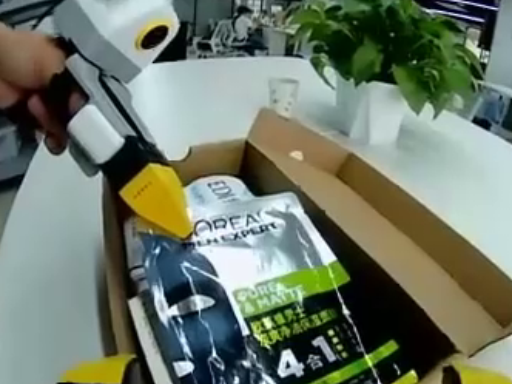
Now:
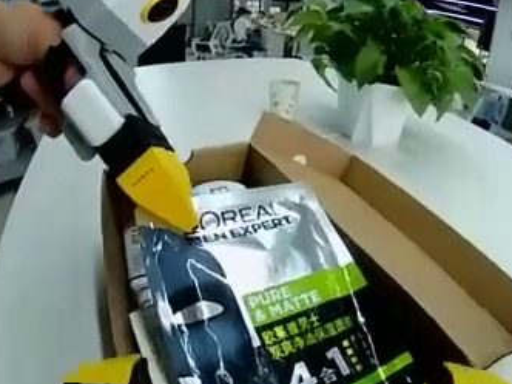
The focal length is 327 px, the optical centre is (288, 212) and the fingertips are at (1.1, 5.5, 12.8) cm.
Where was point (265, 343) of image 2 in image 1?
[254, 332]
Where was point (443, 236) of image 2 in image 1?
[438, 232]
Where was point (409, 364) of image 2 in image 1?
[395, 352]
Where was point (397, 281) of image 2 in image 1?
[390, 274]
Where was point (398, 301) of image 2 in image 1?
[388, 294]
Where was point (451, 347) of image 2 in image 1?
[440, 337]
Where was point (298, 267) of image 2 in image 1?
[284, 266]
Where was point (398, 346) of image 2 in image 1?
[385, 335]
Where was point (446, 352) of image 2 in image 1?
[436, 342]
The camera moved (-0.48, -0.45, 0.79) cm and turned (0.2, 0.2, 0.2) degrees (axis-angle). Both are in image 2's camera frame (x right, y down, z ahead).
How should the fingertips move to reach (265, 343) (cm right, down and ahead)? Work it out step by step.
In image 1: (254, 332)
Lens distortion: too large to triangulate
Estimated depth ≈ 15.1 cm
Right of the camera ≈ -1.1 cm
Down from the camera ≈ 6.4 cm
From the fingertips = (right, down, depth) - fingertips = (-1.1, 6.4, 15.1) - (1.1, 5.5, 12.8) = (-2.2, 0.9, 2.3) cm
Would closing now pinch that exact spot? no
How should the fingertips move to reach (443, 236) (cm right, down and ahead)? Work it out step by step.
In image 1: (438, 232)
Lens distortion: too large to triangulate
Estimated depth ≈ 31.0 cm
Right of the camera ≈ 16.0 cm
Down from the camera ≈ 2.4 cm
From the fingertips = (right, down, depth) - fingertips = (16.0, 2.4, 31.0) - (1.1, 5.5, 12.8) = (14.9, -3.1, 18.2) cm
Would closing now pinch that exact spot? no
